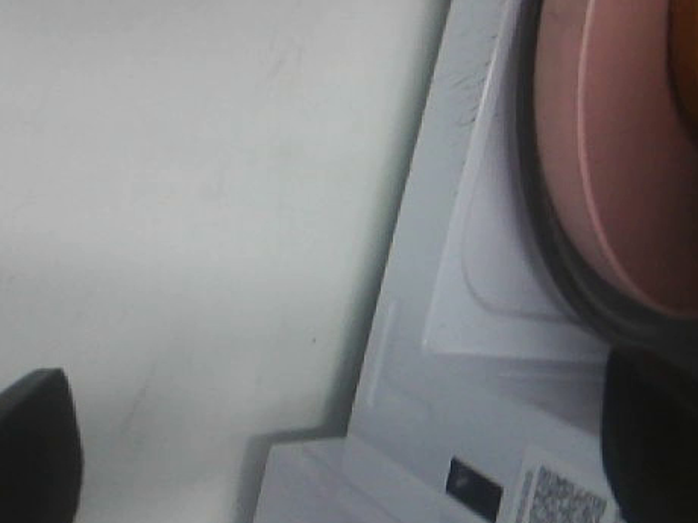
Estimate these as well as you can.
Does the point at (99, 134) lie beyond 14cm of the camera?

Yep

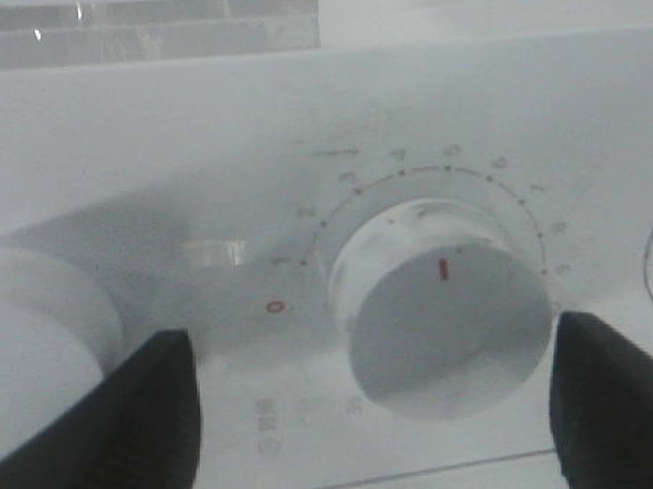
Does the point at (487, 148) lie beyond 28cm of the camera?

Nope

